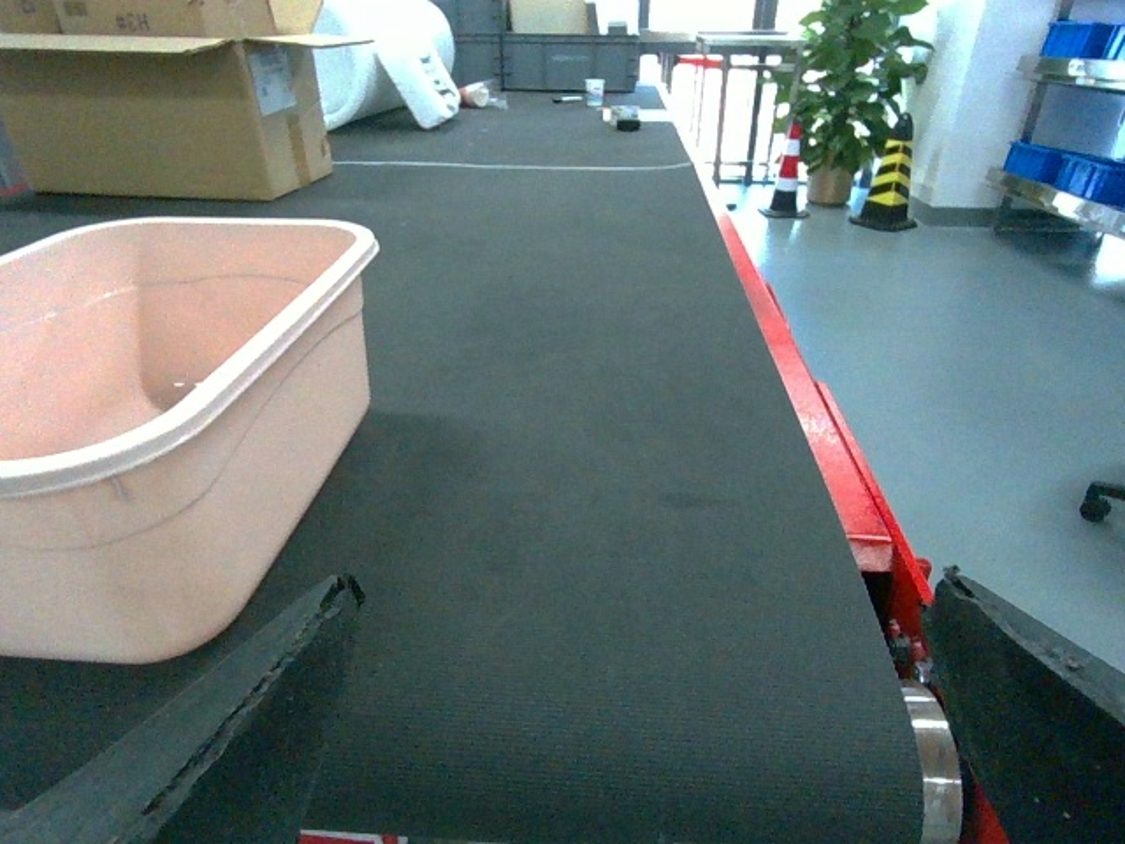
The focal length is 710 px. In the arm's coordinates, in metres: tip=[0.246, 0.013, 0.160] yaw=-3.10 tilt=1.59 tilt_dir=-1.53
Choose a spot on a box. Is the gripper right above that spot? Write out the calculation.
Box: pixel (160, 424)
Where the gripper would land: below the picture
Offset right in the picture ≈ -0.172 m
Offset up in the picture ≈ 0.162 m
Picture right, in the arm's axes = (cos(yaw), sin(yaw)) = (cos(-3.10), sin(-3.10)) = (-0.999, -0.042)
Picture up, in the arm's axes = (-sin(yaw), cos(yaw)) = (0.042, -0.999)
Move = offset right · picture right + offset up · picture up = -0.172 · (-0.999, -0.042) + 0.162 · (0.042, -0.999) = (0.179, -0.155) m
New position = tip + move = (0.246, 0.013) + (0.179, -0.155) = (0.425, -0.142) m
Distance to move = √(0.179² + (-0.155)²) = 0.237 m
Lined up (within 0.02 m)? 0.237 ≥ 0.02, so no
